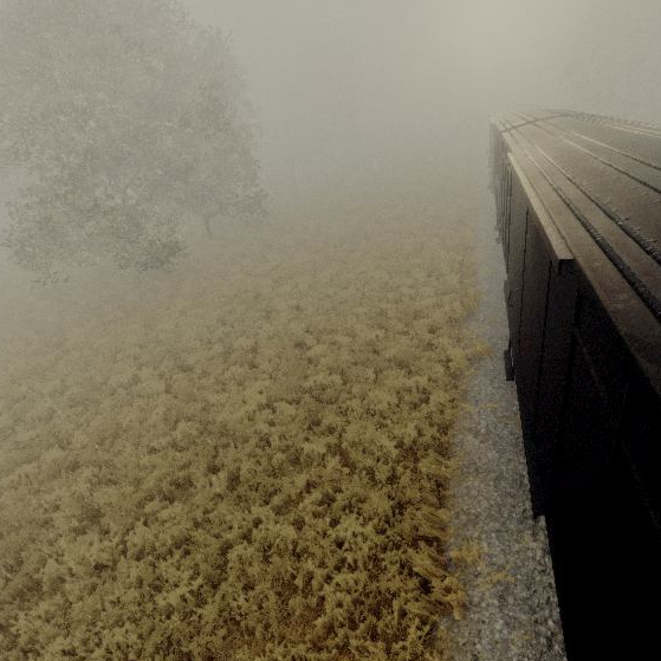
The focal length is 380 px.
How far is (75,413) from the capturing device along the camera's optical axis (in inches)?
470

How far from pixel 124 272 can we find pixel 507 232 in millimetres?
22314

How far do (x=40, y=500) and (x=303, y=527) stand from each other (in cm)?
640

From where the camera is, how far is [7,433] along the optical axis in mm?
11927

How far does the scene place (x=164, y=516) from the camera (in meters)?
7.92

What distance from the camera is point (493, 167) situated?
2081cm

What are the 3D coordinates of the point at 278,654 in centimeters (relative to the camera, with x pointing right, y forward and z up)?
(-72, 553, -455)

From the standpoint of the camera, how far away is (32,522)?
8.63 m

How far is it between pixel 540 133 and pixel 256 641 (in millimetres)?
13228

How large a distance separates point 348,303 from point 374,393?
20.3 feet

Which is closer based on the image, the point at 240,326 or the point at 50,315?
the point at 240,326

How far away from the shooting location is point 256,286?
17713mm

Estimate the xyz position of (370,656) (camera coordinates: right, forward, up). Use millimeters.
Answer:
(549, 5227, -4377)

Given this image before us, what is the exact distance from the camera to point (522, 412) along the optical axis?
6.46m

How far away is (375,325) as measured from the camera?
43.0ft

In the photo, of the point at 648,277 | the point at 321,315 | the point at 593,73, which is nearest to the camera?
the point at 648,277

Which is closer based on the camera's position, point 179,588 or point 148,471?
point 179,588

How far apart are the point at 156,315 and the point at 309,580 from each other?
1459cm

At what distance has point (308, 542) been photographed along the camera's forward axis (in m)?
6.66

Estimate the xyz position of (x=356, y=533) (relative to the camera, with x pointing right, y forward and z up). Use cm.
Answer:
(47, 680, -358)

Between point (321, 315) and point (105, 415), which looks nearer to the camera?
point (105, 415)

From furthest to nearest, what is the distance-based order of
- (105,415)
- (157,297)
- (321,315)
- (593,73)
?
(593,73) > (157,297) > (321,315) > (105,415)
